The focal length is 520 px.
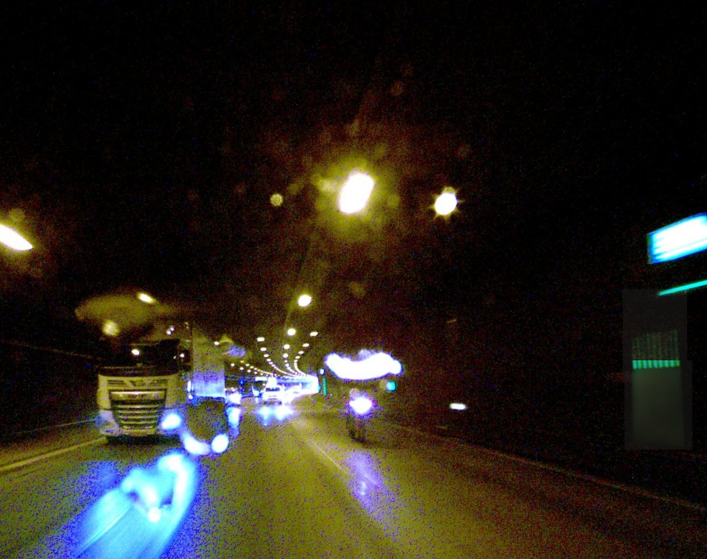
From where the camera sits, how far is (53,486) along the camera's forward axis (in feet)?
26.3

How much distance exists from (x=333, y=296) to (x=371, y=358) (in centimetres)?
1197

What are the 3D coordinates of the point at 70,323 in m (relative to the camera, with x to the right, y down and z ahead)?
(-12.12, 1.61, 20.65)

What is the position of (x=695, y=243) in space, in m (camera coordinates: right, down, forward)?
(4.83, -0.40, 8.87)

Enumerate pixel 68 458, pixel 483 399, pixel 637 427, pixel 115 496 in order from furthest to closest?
pixel 483 399 > pixel 68 458 > pixel 637 427 > pixel 115 496

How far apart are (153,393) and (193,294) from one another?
448cm

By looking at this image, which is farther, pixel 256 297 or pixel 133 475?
pixel 256 297

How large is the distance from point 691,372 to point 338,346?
3881 cm

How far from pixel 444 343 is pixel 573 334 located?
7.80 meters

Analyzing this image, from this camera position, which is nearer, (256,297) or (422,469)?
(422,469)

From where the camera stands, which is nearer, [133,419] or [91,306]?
[133,419]

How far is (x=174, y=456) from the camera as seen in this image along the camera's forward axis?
11901 millimetres

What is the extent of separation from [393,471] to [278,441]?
6.17m

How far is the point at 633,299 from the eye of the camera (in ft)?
34.1

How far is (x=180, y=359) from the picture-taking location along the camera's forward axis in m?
14.5

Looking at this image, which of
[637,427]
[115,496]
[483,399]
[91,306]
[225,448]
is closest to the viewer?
[115,496]

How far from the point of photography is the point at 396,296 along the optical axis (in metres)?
22.8

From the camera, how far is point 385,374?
2908 cm

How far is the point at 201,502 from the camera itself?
695cm

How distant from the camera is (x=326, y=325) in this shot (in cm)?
3180

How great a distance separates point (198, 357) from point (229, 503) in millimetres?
12091

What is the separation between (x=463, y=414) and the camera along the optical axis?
703 inches

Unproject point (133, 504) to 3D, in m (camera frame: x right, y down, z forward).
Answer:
(-3.18, 3.20, 6.66)
